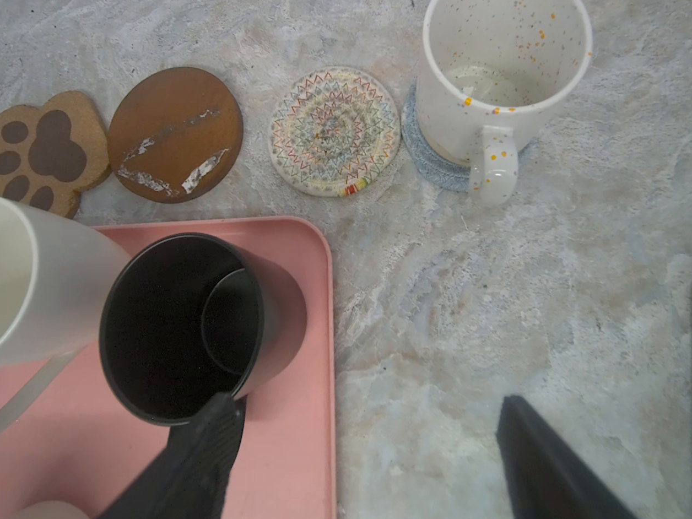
Question: If the camera panned left, would the speckled mug's distance from the centre of the view grow?
Answer: yes

Question: If one arm comes in from the left edge of the photo and another from the right, which arm is farther from the speckled mug, left or right?
Answer: left

